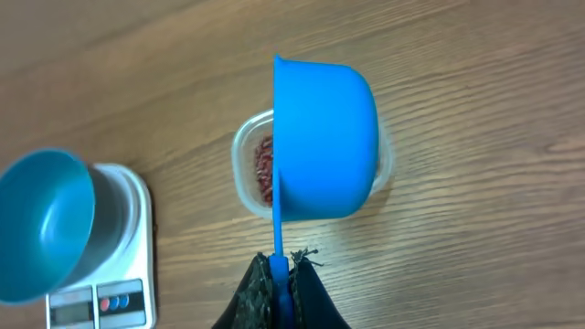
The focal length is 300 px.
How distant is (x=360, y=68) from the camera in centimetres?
39.0

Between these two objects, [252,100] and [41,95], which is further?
[41,95]

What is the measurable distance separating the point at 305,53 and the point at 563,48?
0.987 ft

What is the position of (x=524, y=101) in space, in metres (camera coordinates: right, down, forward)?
(0.264, -0.069, 0.330)

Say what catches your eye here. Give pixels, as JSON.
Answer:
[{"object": "scoop", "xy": [325, 137]}]

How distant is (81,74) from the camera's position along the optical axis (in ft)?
1.688

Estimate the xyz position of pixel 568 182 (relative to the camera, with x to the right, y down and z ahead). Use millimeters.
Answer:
(284, 19, 300)

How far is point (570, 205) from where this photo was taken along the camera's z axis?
0.967 feet

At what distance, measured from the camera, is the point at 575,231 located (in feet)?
0.945

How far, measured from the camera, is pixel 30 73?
1.799 feet

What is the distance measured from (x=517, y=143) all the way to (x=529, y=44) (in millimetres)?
125

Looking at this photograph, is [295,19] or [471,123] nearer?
[471,123]

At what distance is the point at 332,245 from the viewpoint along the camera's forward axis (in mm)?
340

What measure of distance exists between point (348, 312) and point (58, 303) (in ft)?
1.213

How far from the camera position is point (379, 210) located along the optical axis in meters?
0.337

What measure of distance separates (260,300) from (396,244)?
0.294 m

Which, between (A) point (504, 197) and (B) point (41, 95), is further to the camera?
(B) point (41, 95)

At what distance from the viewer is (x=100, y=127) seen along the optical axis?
1.546 ft
